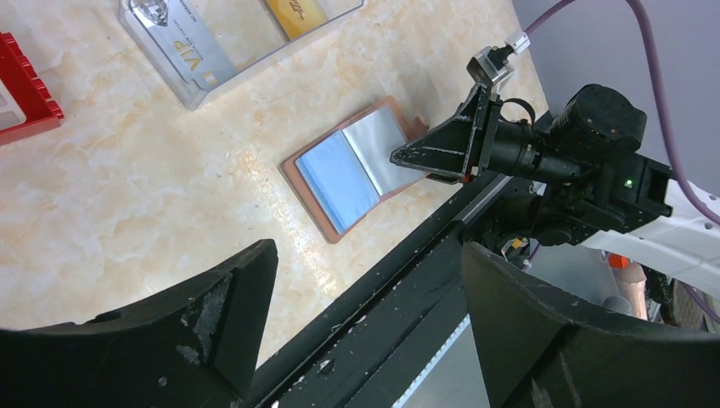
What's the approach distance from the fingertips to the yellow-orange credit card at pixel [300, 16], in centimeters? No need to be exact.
33

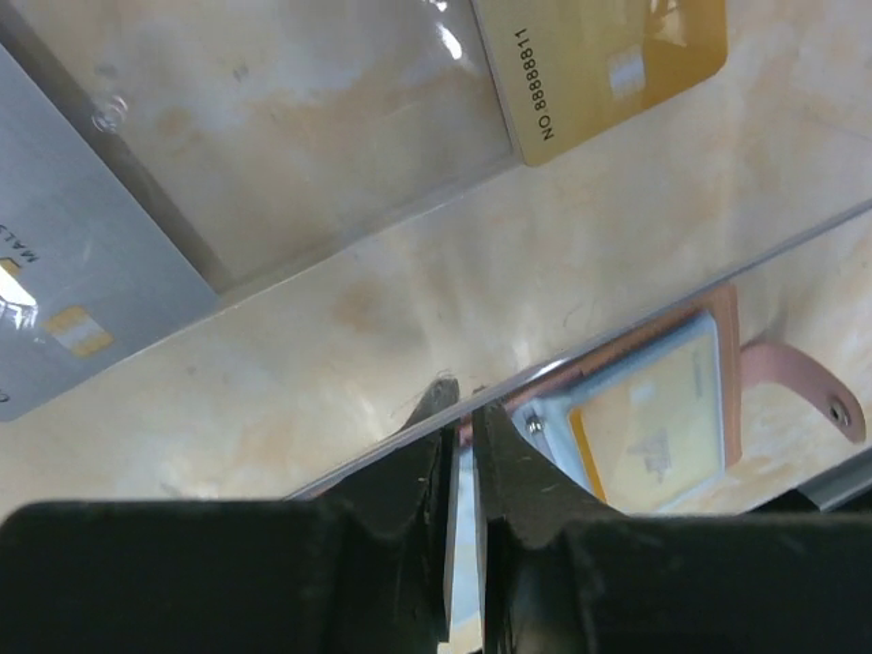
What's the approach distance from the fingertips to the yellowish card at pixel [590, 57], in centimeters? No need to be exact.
5

